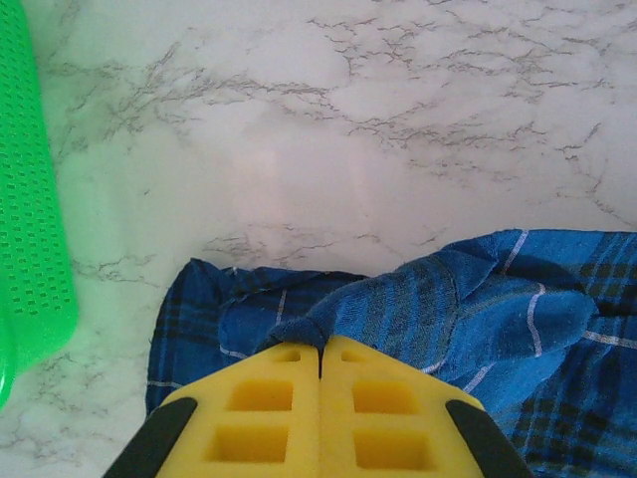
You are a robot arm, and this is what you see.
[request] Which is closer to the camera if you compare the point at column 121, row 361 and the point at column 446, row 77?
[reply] From the camera's viewpoint, the closer of the point at column 121, row 361 and the point at column 446, row 77 is the point at column 446, row 77.
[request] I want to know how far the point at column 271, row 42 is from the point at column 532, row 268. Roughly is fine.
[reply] The estimated distance from the point at column 532, row 268 to the point at column 271, row 42 is 234 mm.
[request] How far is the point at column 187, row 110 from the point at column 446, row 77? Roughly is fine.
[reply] Going straight from the point at column 187, row 110 to the point at column 446, row 77 covers 192 mm.
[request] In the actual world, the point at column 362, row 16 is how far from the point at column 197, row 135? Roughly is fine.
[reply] Between the point at column 362, row 16 and the point at column 197, row 135, the distance is 149 mm.
